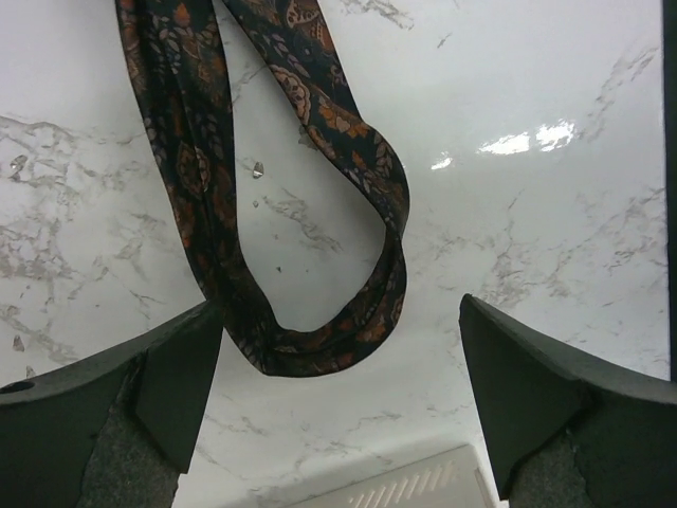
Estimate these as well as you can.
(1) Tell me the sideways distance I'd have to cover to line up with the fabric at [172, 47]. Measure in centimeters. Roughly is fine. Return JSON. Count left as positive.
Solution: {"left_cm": 6}
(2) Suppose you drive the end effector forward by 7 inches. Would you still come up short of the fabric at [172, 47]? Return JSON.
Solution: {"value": false}
